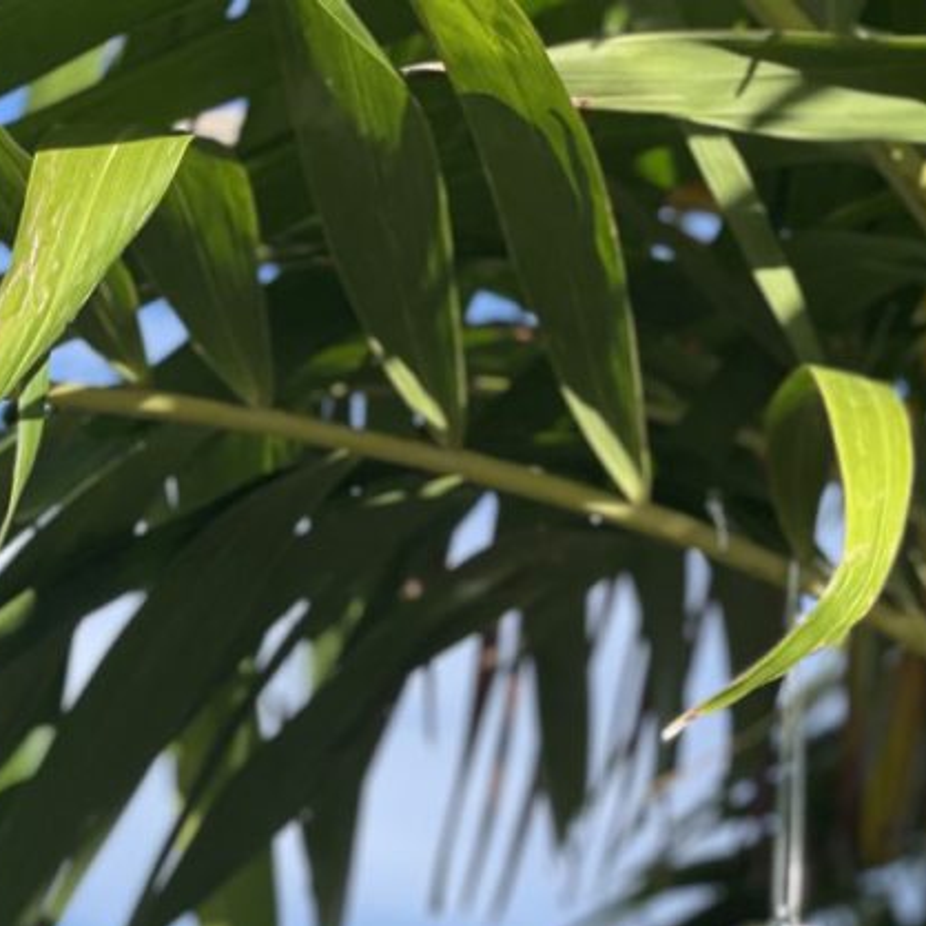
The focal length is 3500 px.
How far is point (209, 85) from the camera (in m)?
0.777
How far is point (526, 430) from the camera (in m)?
0.847
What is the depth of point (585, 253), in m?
0.742
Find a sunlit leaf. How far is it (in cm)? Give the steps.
Pixel: (867, 506)
Endpoints: (783, 674), (862, 377)
Size in the image = √((862 - 783)² + (674 - 377)²) = 307 px
Real size ≈ 6.2 cm
Distance from the camera = focal length · real size / size in the image = 3500 · 6.2 / 307 = 70.7 cm
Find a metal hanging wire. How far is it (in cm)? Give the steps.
Pixel: (789, 783)
Endpoints: (789, 920), (794, 561)
Size in the image = √((794 - 789)² + (920 - 561)²) = 359 px
Real size ≈ 8.2 cm
Distance from the camera = focal length · real size / size in the image = 3500 · 8.2 / 359 = 79.9 cm
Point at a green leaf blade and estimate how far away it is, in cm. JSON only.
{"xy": [238, 904], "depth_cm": 100.9}
